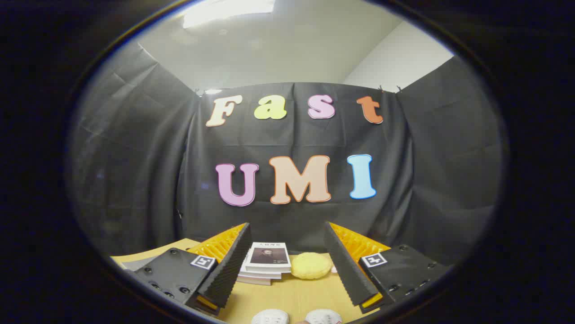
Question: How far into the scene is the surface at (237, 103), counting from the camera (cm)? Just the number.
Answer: 103.6

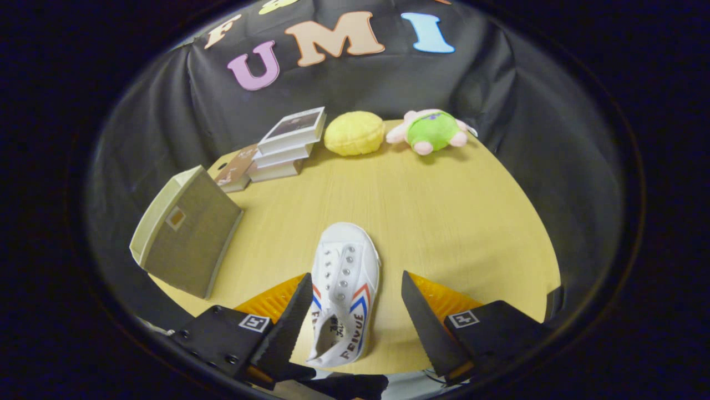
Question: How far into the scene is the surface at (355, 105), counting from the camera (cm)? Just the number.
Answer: 68.8

